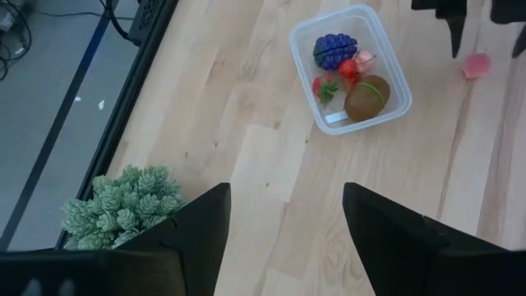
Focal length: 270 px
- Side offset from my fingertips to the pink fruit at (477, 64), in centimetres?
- Right: 27.3 centimetres.
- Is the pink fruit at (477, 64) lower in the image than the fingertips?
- No.
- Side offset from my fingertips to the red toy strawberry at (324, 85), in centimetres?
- Right: 7.1 centimetres.
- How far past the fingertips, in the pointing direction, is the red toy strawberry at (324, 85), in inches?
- 11.1 inches.
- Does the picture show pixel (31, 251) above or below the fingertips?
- Below.
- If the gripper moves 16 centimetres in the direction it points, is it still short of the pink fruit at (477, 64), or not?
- Yes.
